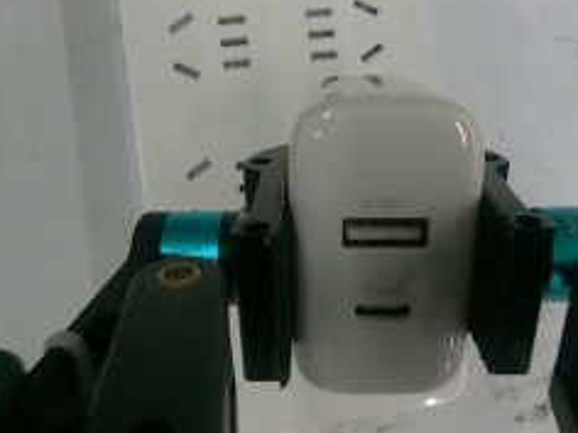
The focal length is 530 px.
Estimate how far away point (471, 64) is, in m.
0.192
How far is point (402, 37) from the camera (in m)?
0.158
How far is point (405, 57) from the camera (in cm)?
15.8
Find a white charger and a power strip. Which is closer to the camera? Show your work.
White charger: at (385, 253), depth ~ 9.4 cm
Power strip: at (180, 111), depth ~ 15.1 cm
Comparison: 9.4 < 15.1
Closer to the camera: white charger
